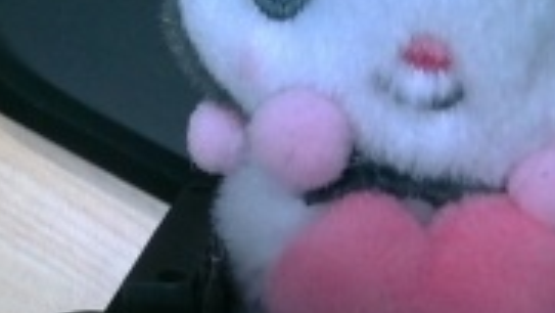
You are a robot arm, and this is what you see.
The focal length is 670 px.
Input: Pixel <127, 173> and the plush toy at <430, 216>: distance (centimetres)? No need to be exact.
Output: roughly 16 centimetres
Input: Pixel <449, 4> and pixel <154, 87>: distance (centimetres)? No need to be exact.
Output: roughly 18 centimetres
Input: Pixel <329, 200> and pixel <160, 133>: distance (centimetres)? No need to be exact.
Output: roughly 17 centimetres
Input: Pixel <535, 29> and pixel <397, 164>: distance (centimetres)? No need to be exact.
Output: roughly 2 centimetres
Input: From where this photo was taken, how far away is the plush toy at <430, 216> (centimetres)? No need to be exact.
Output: roughly 7 centimetres
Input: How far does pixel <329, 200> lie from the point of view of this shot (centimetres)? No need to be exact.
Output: roughly 7 centimetres
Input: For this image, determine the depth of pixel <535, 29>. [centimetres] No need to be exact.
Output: roughly 6 centimetres
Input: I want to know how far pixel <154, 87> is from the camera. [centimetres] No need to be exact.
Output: roughly 24 centimetres
